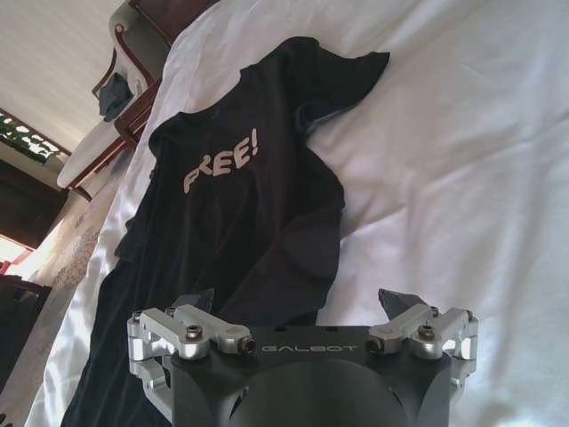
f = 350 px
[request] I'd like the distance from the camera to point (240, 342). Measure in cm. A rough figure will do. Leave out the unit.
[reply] 12
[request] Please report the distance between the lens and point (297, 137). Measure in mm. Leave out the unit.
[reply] 459
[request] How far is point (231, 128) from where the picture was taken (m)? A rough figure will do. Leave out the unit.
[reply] 0.61
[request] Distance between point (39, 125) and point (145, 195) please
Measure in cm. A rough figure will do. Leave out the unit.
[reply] 431
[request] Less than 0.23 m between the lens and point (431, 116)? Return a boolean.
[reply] False
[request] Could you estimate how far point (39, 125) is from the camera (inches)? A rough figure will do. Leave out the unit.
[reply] 156
